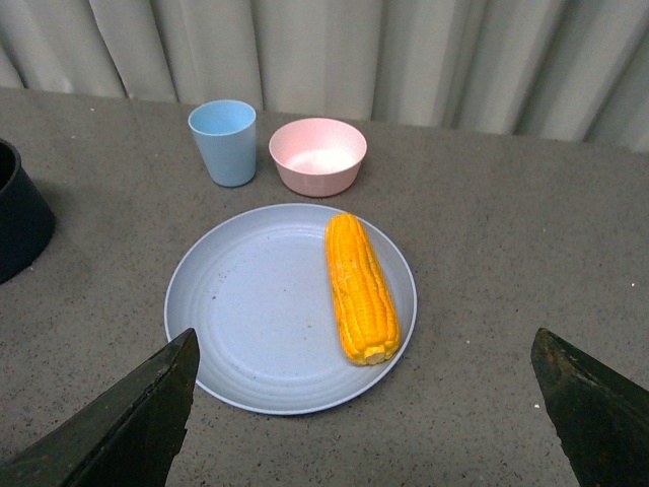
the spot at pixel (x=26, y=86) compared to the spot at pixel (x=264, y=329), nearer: The spot at pixel (x=264, y=329).
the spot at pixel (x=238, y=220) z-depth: 42.6 centimeters.
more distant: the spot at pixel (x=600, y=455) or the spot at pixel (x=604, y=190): The spot at pixel (x=604, y=190).
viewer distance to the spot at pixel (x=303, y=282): 40.3 centimeters.
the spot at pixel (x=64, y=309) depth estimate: 38.6 centimeters.
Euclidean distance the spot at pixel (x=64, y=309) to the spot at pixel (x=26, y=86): 53.4 centimeters.
